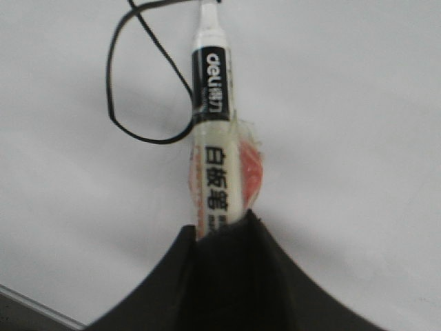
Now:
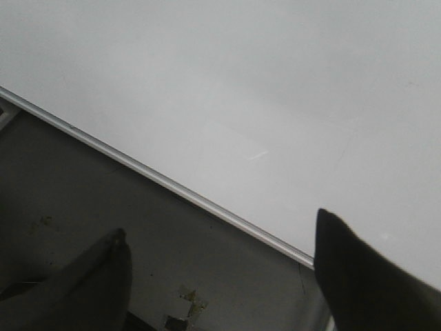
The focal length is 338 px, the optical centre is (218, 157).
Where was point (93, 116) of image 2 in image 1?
out of view
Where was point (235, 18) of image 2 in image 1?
[145, 185]
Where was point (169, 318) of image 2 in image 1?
out of view
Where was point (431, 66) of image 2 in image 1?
out of view
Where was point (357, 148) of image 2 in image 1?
out of view
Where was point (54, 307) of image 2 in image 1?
on the gripper
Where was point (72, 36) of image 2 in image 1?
out of view
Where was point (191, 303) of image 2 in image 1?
out of view
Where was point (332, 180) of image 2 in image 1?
out of view
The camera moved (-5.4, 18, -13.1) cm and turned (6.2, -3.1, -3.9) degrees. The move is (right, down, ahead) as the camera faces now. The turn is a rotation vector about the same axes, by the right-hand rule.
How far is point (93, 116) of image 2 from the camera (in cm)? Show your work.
Same point in image 1: out of view, so can't triangulate
Depth ≈ 48.5 cm
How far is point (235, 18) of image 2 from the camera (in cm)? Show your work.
Same point in image 1: (145, 185)
Lens distortion: small
Without the rotation = (145, 185) rotated by (-6.2, 3.1, 3.9) degrees = (160, 217)
Shift in y = 217 - 18 = 199 px
Pixels from centre = 217 - 157 = 60 px
Depth = (focal length × move down - pixels from centre × move ahead) / shift = (338 × 18 - 60 × (-13.1)) / 199 = (6084 - (-786)) / 199 = 6870 / 199 = 34.5 cm
